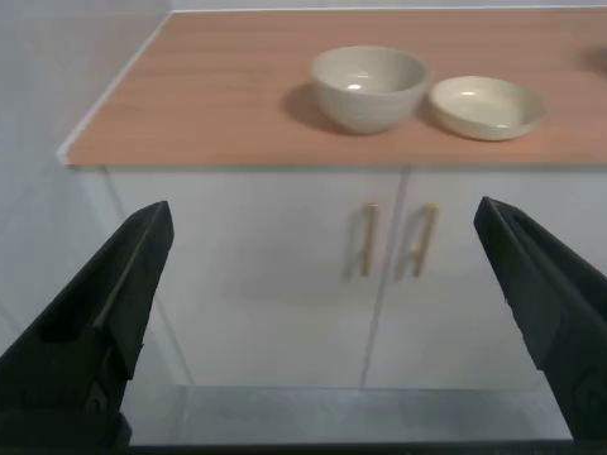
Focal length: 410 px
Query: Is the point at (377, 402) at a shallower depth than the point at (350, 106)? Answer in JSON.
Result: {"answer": false}
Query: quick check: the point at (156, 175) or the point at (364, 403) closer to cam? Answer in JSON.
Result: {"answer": "point at (156, 175)"}
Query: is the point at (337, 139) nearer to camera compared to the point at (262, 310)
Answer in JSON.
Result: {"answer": true}
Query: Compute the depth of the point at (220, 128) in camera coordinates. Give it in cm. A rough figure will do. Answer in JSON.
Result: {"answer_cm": 49}
